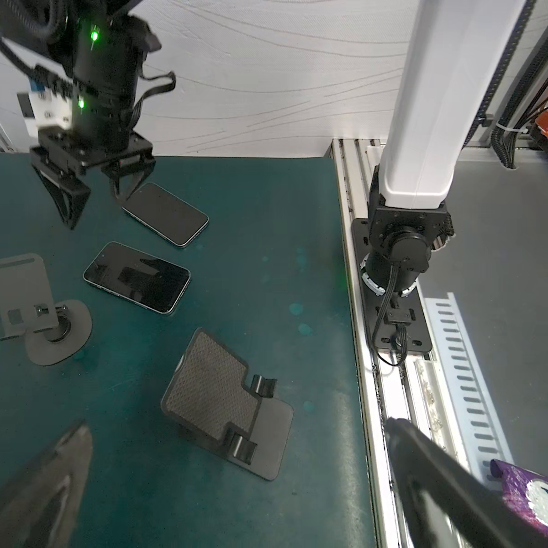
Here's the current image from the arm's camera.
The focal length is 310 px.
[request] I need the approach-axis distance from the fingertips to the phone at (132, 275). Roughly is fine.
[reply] 32 centimetres.
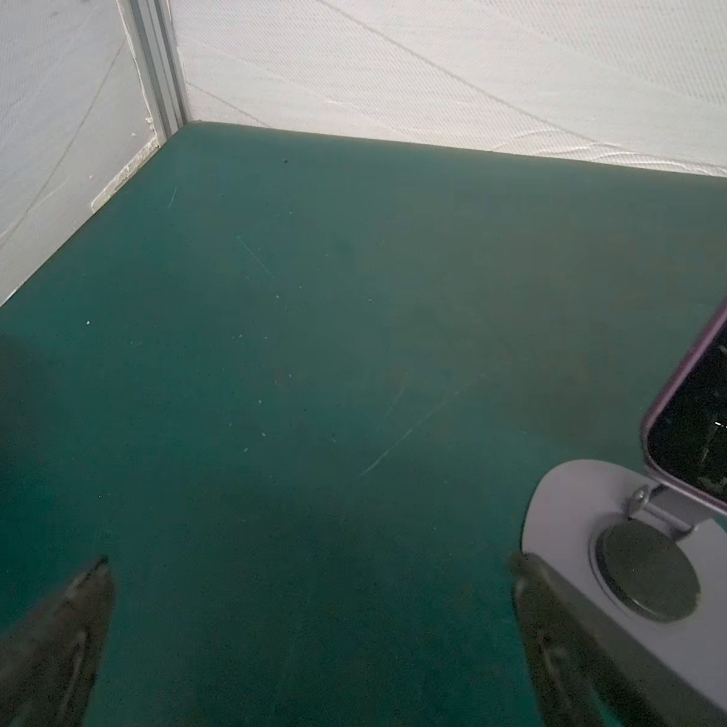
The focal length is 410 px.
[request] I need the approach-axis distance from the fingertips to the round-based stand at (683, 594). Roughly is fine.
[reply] 3 centimetres.
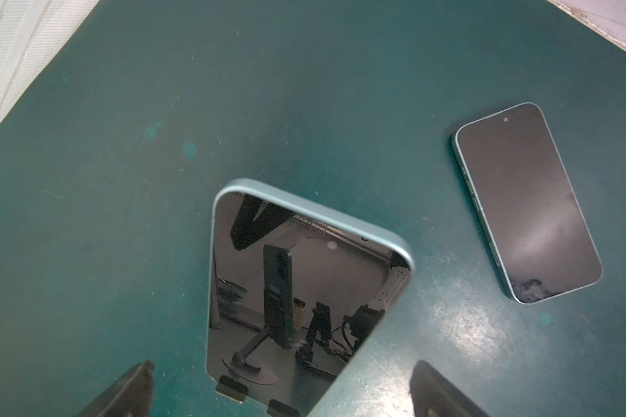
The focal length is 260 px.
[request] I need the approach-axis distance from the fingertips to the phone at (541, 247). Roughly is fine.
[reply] 13 centimetres.
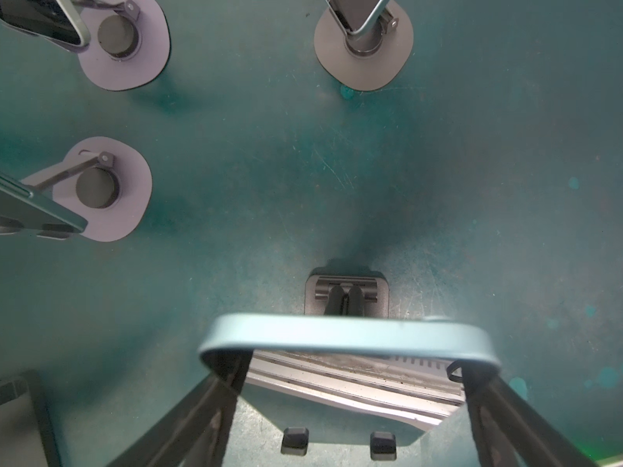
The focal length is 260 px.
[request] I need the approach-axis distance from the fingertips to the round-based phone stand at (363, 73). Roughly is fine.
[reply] 20 centimetres.
